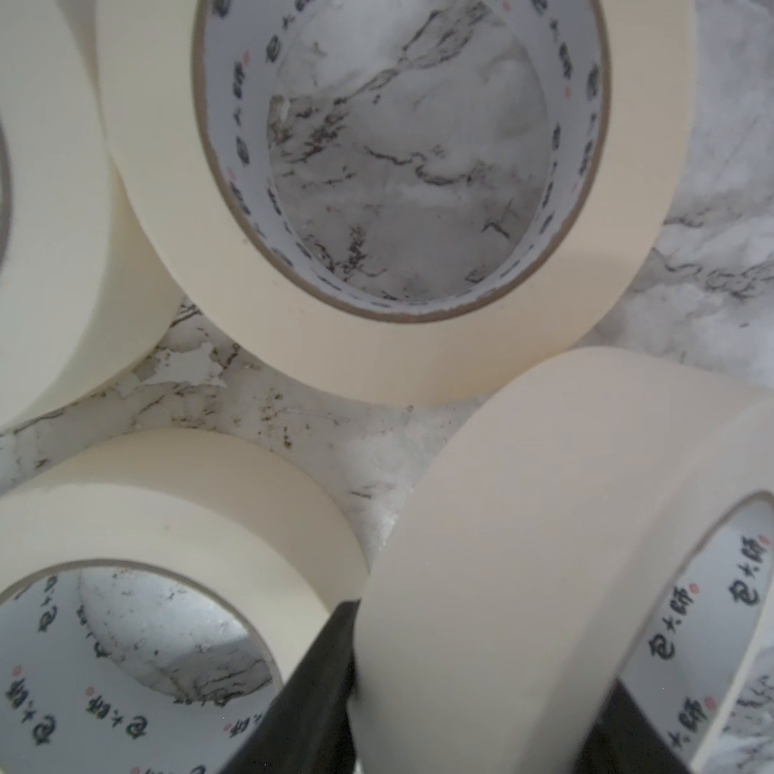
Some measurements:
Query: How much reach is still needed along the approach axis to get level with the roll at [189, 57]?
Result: Close to 3.2 centimeters.
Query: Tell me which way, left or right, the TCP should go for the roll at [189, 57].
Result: Looks like left.
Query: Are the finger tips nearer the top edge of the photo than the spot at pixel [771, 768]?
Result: Yes.
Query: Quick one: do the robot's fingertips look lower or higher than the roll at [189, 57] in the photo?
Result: The robot's fingertips are lower in the photo.
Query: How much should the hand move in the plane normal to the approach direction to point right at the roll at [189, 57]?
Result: Shift 4.6 centimeters to the left and 10.2 centimeters up.
